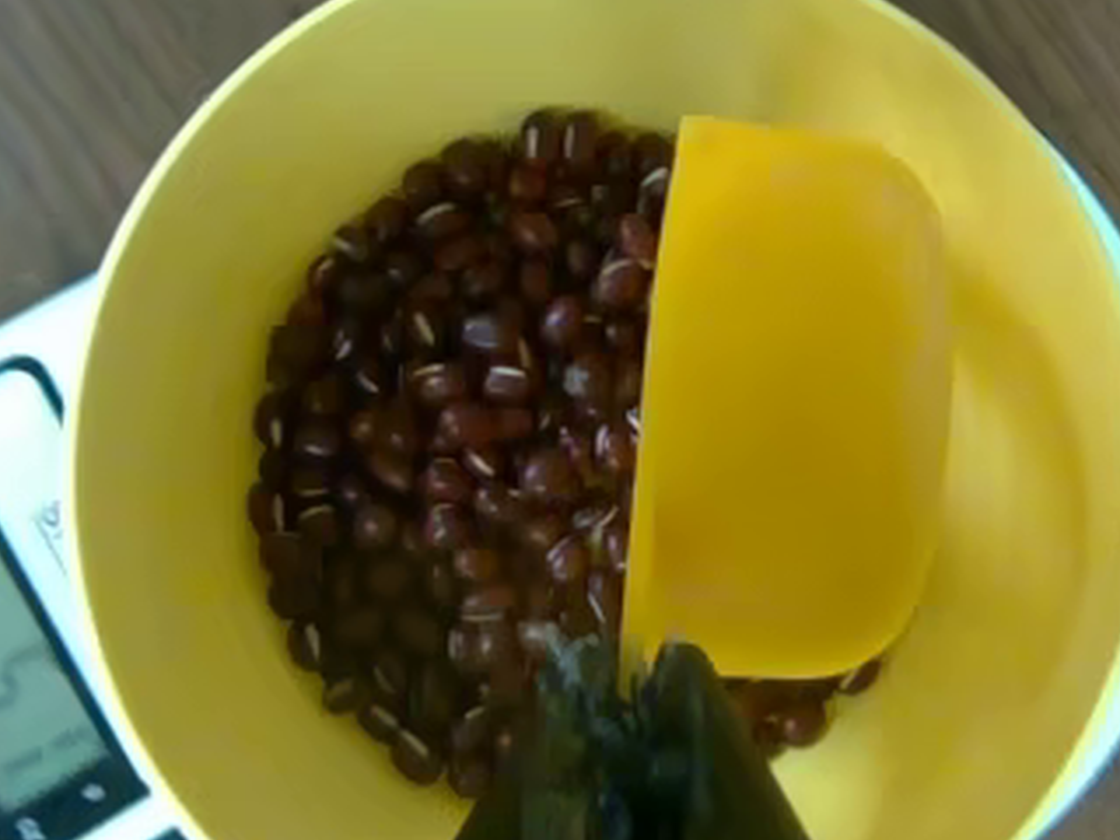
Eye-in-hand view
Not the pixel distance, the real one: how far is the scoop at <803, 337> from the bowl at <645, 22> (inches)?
About 2.3 inches
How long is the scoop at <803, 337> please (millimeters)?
About 54 millimeters
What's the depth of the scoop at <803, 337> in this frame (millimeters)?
About 111 millimeters
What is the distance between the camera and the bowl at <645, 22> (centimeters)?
About 15.1 centimeters
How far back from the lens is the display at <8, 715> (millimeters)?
About 168 millimeters
